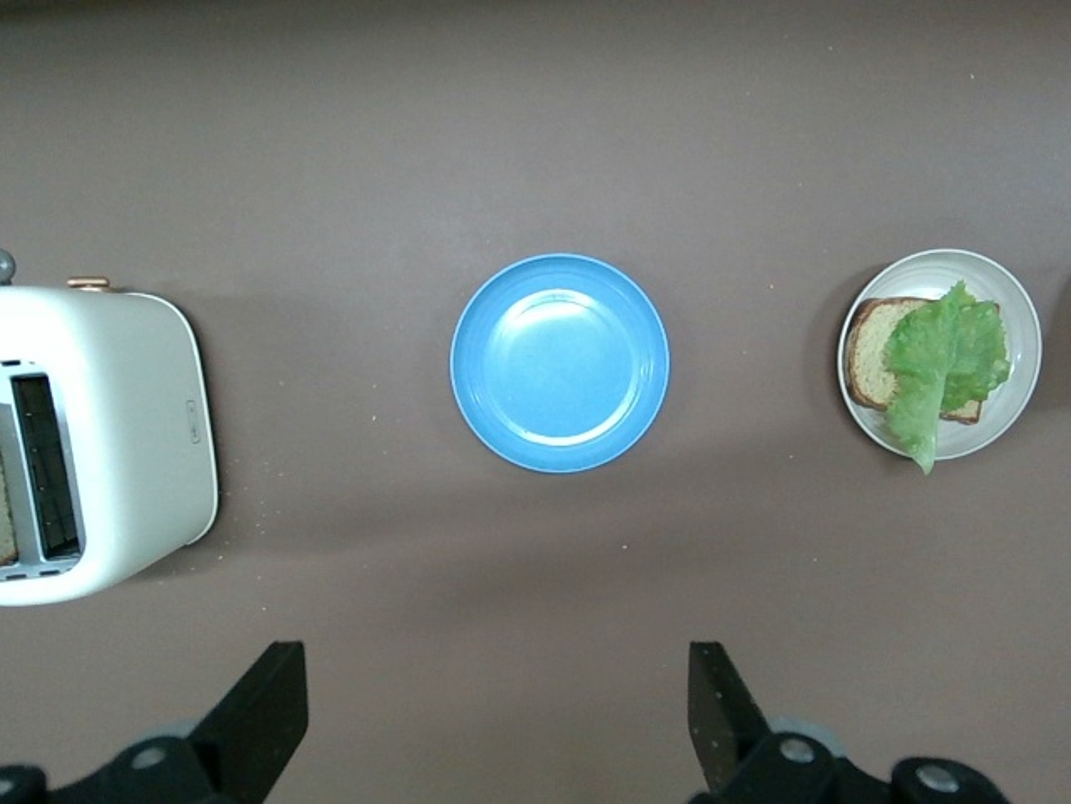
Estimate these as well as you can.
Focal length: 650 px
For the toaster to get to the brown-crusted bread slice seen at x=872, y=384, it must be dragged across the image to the right.
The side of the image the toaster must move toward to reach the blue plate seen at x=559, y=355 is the right.
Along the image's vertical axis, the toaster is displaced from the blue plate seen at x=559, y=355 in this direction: down.
